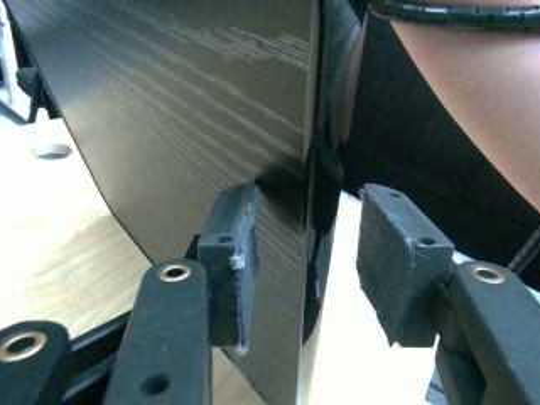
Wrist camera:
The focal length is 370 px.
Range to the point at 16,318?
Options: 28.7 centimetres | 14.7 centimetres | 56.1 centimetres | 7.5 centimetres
28.7 centimetres
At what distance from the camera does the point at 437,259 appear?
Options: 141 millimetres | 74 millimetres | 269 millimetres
74 millimetres
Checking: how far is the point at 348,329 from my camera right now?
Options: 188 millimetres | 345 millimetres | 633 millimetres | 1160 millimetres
345 millimetres
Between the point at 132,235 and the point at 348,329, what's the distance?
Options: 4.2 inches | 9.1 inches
9.1 inches
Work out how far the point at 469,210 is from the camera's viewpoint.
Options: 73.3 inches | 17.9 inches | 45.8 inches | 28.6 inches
45.8 inches
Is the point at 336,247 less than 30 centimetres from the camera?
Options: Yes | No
No
